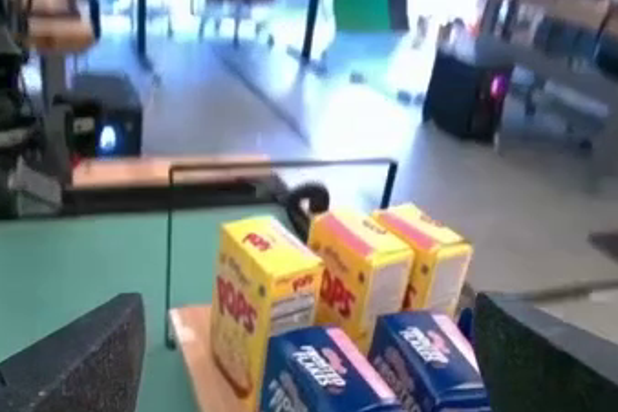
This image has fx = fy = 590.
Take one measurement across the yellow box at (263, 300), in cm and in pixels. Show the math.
Real size ≈ 14.1 cm
Endpoints: (248, 401), (276, 220)
Apparent size = √((276 − 248)² + (401 − 220)²) = 183 px
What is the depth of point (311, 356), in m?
0.334
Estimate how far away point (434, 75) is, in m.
3.868
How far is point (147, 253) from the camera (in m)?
0.720
